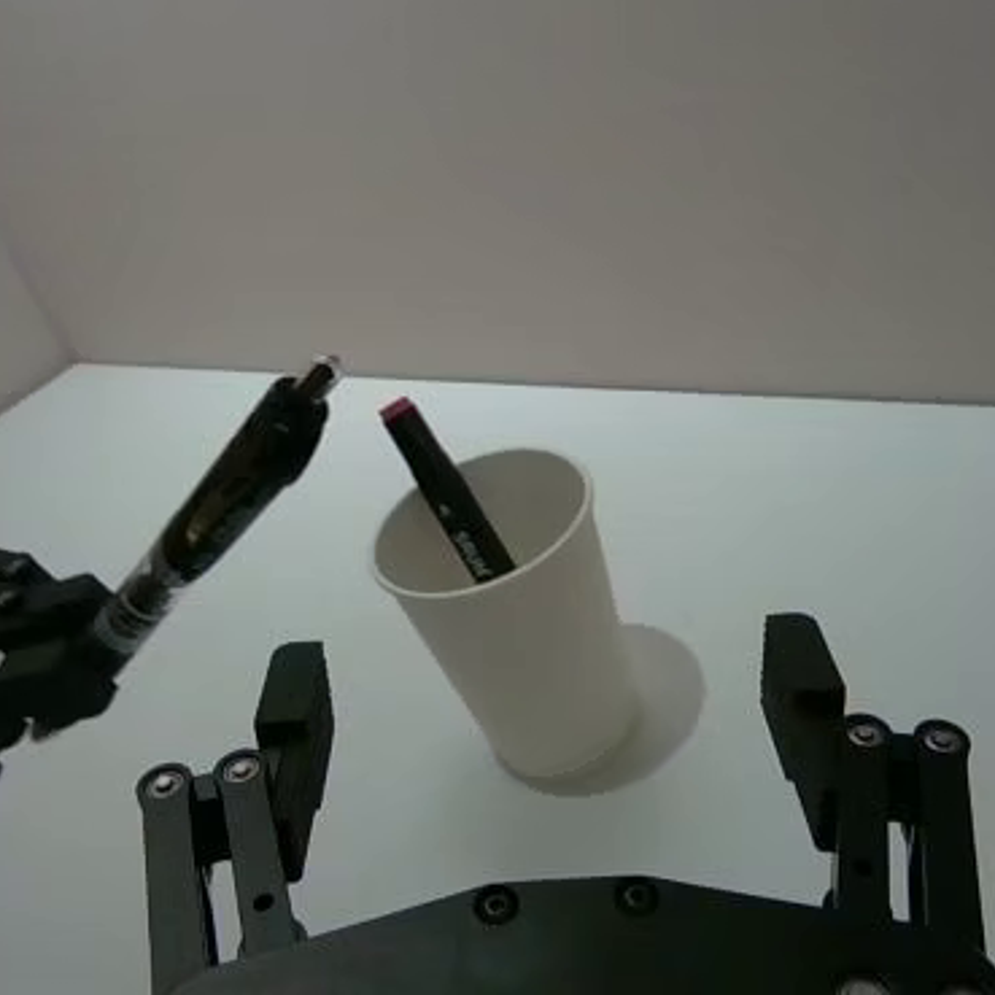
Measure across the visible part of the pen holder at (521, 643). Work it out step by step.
Real size ≈ 7.0 cm
Edge pixels: (443, 667), (602, 560)
Size in pixels = √((602 - 443)² + (667 - 560)²) = 192 px
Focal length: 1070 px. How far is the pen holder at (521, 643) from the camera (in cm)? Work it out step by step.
Distance = focal length · real size / size in pixels = 1070 · 7.0 / 192 = 39.0 cm
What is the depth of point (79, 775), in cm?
52.8
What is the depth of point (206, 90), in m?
0.718
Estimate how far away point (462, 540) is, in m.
0.420
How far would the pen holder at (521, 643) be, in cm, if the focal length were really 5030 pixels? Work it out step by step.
Distance = focal length · real size / size in pixels = 5030 · 7.0 / 192 = 183.4 cm
